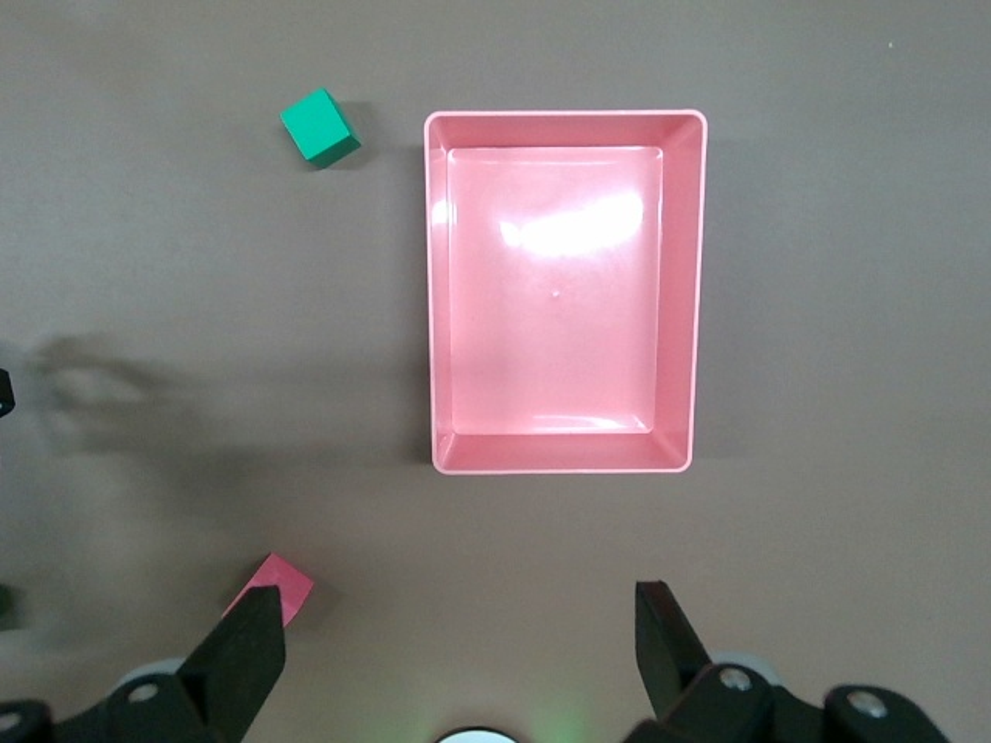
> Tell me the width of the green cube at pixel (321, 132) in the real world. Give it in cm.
5.2 centimetres
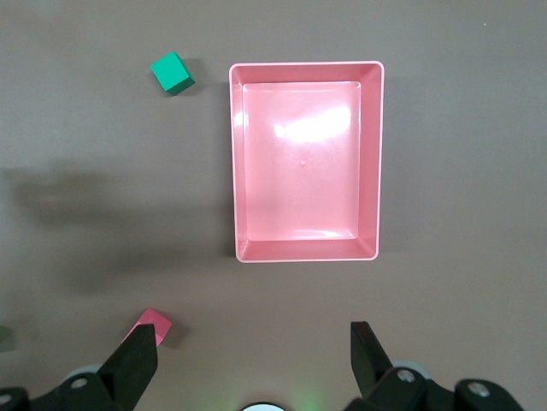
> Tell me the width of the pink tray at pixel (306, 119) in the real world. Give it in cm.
24.9 centimetres
